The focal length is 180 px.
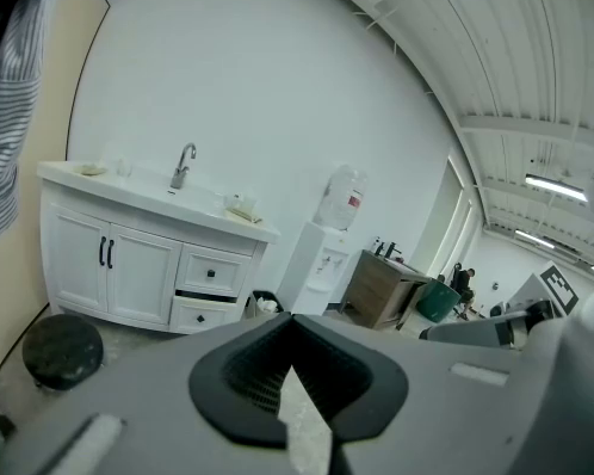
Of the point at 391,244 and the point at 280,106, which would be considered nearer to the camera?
the point at 280,106

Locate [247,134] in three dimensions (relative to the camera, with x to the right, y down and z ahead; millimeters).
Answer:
(-297, -625, 966)

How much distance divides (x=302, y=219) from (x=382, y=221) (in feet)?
3.111

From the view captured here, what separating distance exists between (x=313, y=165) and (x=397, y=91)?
48.86 inches

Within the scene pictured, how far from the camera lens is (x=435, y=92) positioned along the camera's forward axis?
140.6 cm

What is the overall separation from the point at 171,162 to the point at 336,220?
110.9cm

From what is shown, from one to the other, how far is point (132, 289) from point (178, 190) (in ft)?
1.783

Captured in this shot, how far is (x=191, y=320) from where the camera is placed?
2.392ft

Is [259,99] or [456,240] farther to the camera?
[456,240]

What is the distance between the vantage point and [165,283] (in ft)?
2.073

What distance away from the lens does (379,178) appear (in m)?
1.551

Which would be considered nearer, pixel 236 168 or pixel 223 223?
pixel 223 223

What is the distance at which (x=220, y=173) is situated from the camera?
3.235ft

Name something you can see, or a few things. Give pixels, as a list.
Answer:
- cabinet doors (82, 259)

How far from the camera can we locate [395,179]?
1.655 meters

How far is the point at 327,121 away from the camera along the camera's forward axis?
3.757 feet

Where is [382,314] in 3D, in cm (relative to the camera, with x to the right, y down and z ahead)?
(79.7, 72.5, 154.2)

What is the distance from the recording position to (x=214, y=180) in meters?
0.985
